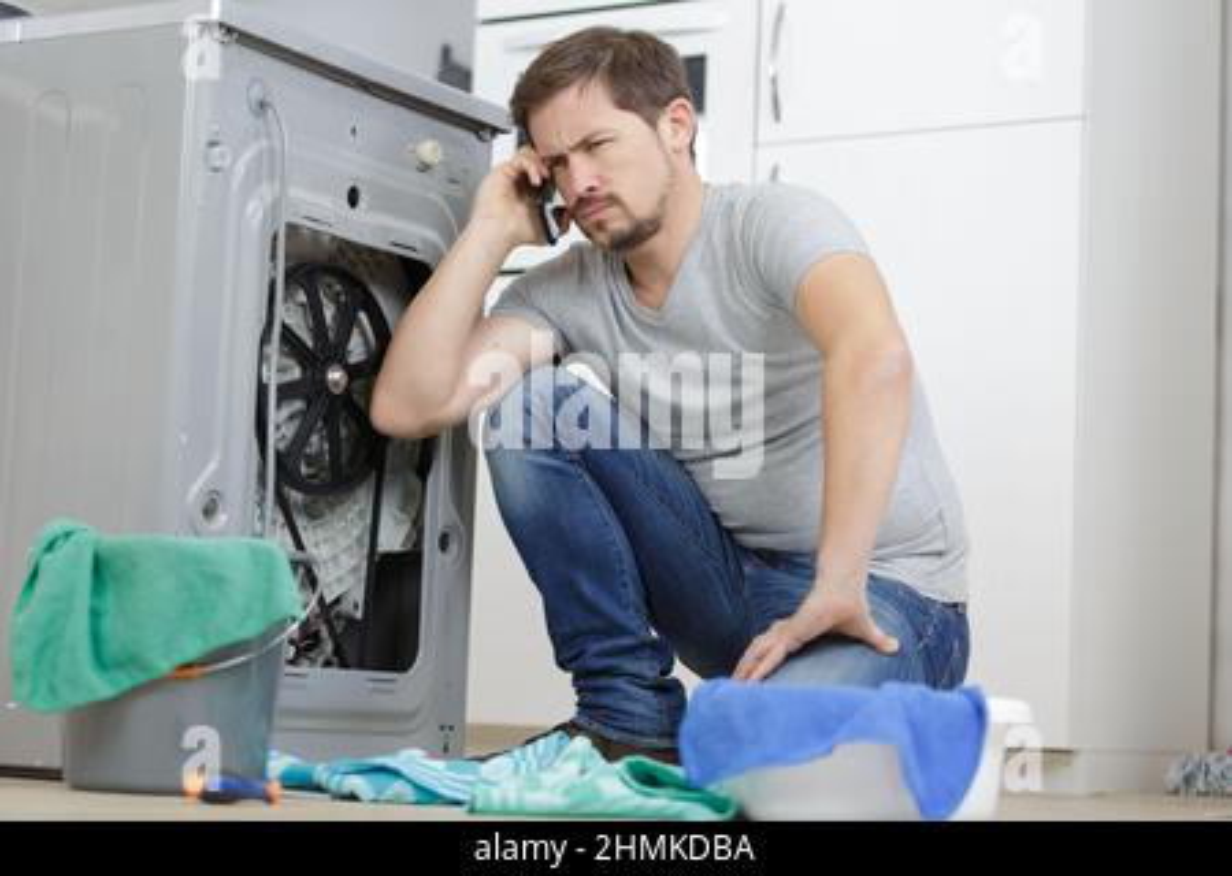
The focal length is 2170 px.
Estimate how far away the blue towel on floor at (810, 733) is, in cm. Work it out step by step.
Edges: (680, 743), (982, 755)
Physical size ~ 20.9 cm
Size in pixels = sqrt((982 - 680)**2 + (755 - 743)**2) = 302 px
Depth = focal length * physical size / size in pixels = 2170 * 20.9 / 302 = 150.2 cm
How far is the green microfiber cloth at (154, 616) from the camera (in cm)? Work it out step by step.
Edges: (10, 616), (299, 616)
Physical size ~ 22.9 cm
Size in pixels = 299 - 10 = 289 px
Depth = focal length * physical size / size in pixels = 2170 * 22.9 / 289 = 171.9 cm
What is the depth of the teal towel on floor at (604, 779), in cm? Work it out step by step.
Edges: (470, 794), (736, 803)
Physical size ~ 20.1 cm
Size in pixels = sqrt((736 - 470)**2 + (803 - 794)**2) = 266 px
Depth = focal length * physical size / size in pixels = 2170 * 20.1 / 266 = 164.0 cm
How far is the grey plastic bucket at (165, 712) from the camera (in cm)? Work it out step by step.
Edges: (62, 778), (278, 690)
Physical size ~ 18.9 cm
Size in pixels = sqrt((278 - 62)**2 + (778 - 690)**2) = 233 px
Depth = focal length * physical size / size in pixels = 2170 * 18.9 / 233 = 176.0 cm
